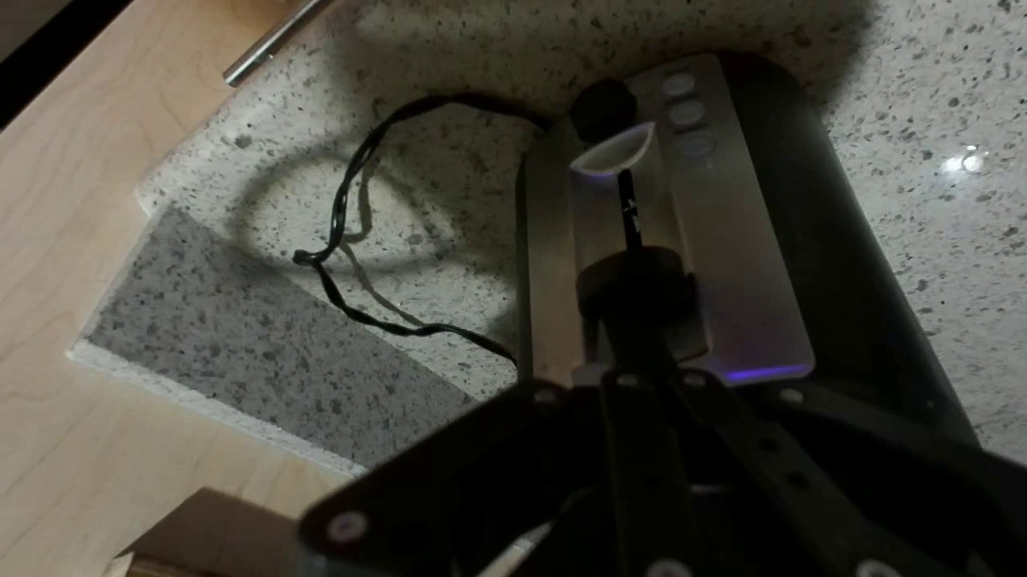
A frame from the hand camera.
Question: How wide is the black knob, for grasping purposes? Reply in plain English.
Answer: Approximately 2.8cm.

